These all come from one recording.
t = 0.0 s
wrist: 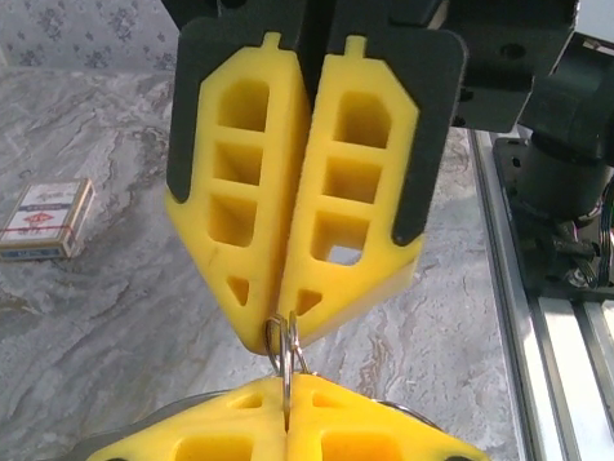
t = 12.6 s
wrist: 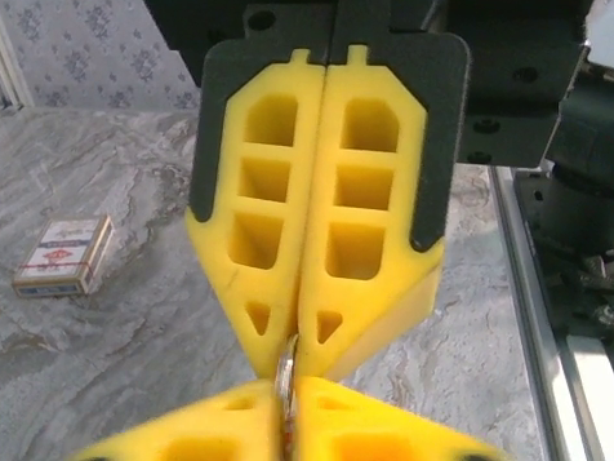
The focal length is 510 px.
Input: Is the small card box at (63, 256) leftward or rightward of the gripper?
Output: left
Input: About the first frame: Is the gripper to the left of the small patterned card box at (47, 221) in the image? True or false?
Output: false
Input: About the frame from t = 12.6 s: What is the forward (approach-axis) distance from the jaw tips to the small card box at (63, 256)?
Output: 29.8 cm
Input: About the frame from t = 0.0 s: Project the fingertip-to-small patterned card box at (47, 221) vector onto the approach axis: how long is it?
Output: 30.5 cm
